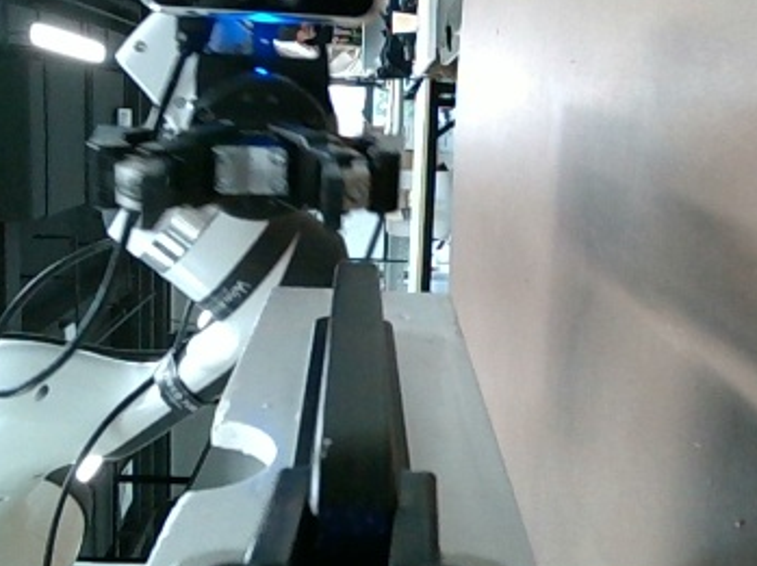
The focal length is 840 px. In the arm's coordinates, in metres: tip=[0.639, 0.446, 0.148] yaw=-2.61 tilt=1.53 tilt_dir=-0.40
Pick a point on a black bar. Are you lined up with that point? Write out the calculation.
Black bar: at (356, 387)
Spot straight below the gripper: (360, 521)
Error right in the picture ≈ -0.005 m
Error up in the picture ≈ 0.034 m
Picture right, in the arm's axes = (cos(yaw), sin(yaw)) = (cos(-2.61), sin(-2.61)) = (-0.862, -0.507)
Picture up, in the arm's axes = (-sin(yaw), cos(yaw)) = (0.507, -0.862)
Move = error right × picture right + error up × picture up = -0.005 × (-0.862, -0.507) + 0.034 × (0.507, -0.862) = (0.022, -0.027) m
Goal = tip + move = (0.639, 0.446) + (0.022, -0.027) = (0.661, 0.419) m
Distance to move = √(0.022² + (-0.027)²) = 0.035 m
Lined up (within 0.02 m)? 0.035 ≥ 0.02, so no
